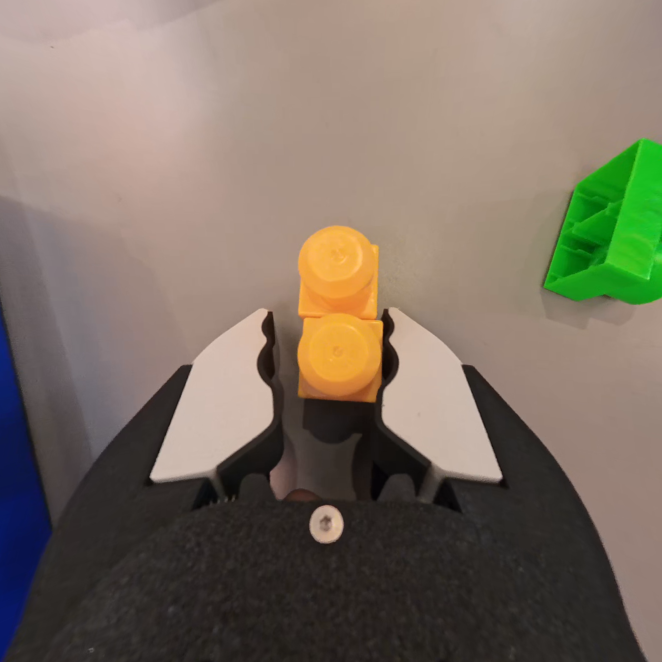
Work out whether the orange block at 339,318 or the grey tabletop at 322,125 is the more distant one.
the grey tabletop

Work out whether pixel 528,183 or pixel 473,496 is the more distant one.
pixel 528,183

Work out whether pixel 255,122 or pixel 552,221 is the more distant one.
pixel 255,122

